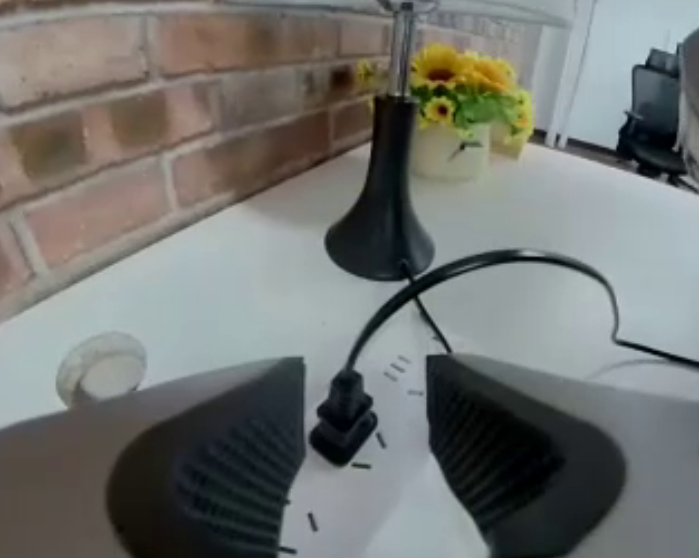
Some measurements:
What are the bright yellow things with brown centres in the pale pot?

Sunflowers.

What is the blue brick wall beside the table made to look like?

The bricks are reddish-brown, not blue.

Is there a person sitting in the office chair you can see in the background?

No, the chair is empty.

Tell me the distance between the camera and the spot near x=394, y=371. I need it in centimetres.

Looks like 19.7 cm.

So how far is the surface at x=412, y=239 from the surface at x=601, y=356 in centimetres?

The distance is about 16.1 cm.

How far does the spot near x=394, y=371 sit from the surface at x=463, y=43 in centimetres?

Best guess: 88.2 cm.

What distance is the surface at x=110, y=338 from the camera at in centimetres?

It's 20.0 cm away.

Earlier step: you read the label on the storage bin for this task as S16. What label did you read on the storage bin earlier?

The storage bin's label was S16.

